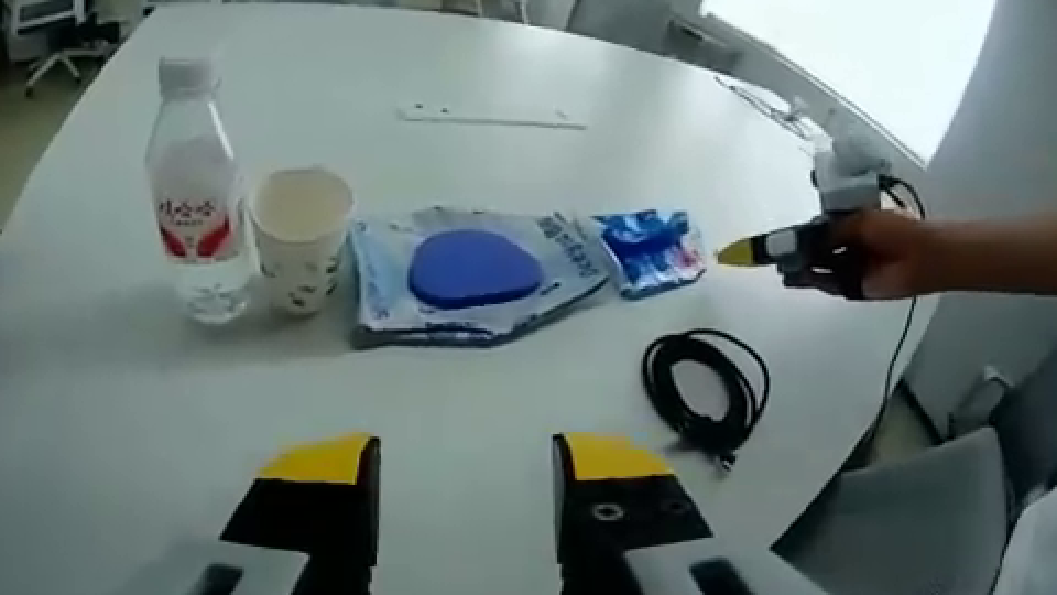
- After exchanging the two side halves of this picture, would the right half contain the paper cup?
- yes
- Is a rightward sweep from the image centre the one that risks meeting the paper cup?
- no
